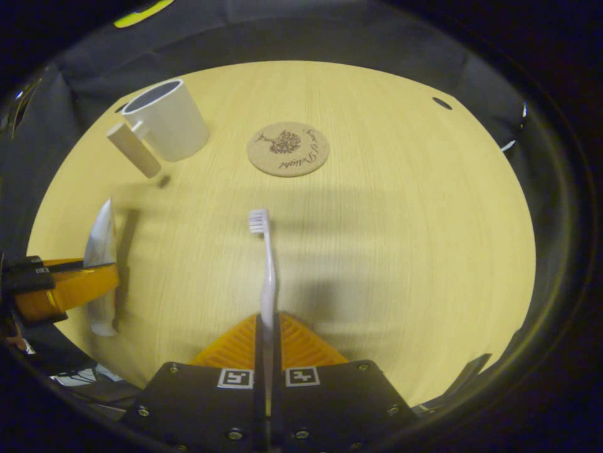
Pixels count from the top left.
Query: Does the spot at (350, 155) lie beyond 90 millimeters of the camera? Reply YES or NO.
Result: YES.
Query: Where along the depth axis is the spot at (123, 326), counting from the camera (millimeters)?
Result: About 125 millimeters from the camera.
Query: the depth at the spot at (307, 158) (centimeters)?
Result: Its depth is about 20.1 centimeters.
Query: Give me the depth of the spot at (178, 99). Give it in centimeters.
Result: 13.6 centimeters, roughly.
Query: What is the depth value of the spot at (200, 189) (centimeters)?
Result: The depth is 18.8 centimeters.
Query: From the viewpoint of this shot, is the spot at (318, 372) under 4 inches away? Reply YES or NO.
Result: YES.
